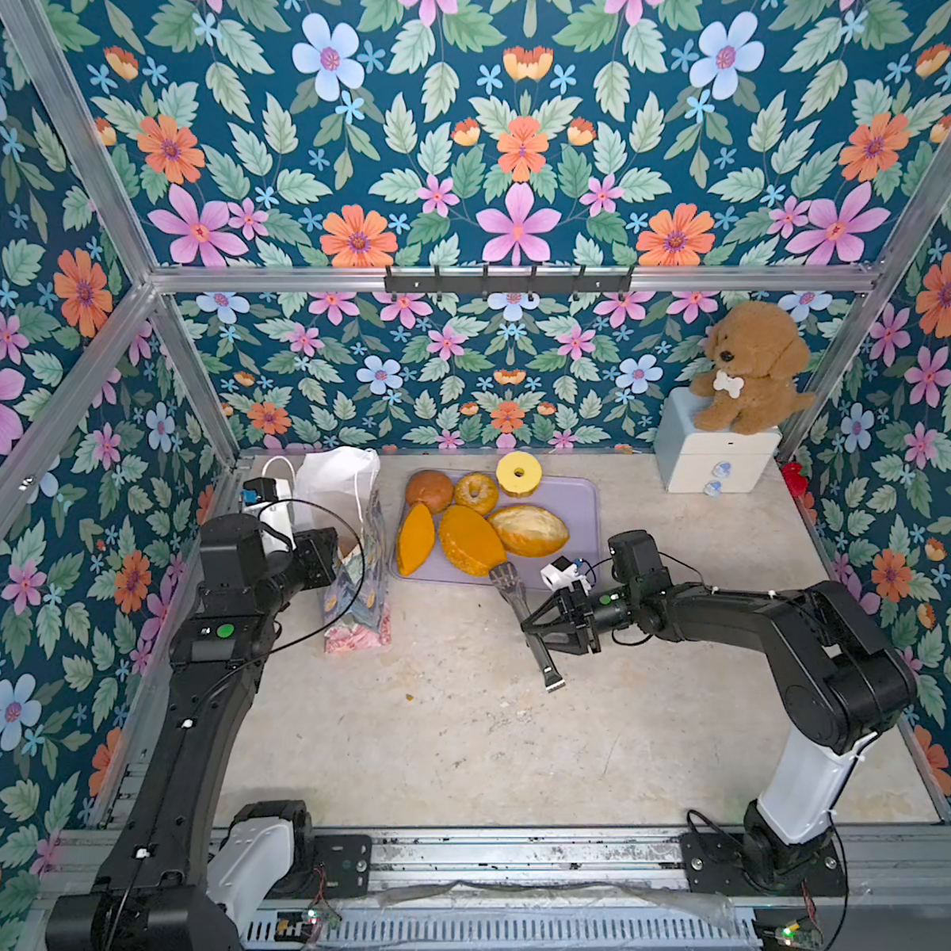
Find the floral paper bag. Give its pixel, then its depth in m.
(342, 488), 0.909 m
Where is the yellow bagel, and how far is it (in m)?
(477, 490), 1.132 m
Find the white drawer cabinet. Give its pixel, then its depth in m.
(693, 460), 1.085 m
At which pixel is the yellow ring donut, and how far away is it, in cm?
(518, 473), 112.9 cm
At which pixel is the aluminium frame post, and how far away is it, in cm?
(835, 378), 108.8 cm
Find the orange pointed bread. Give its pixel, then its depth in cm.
(416, 543), 104.9 cm
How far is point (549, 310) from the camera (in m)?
1.02
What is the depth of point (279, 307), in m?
1.01
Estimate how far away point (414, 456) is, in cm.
123.8
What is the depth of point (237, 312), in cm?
101.4
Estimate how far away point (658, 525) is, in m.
1.11
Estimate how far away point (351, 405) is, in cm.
117.8
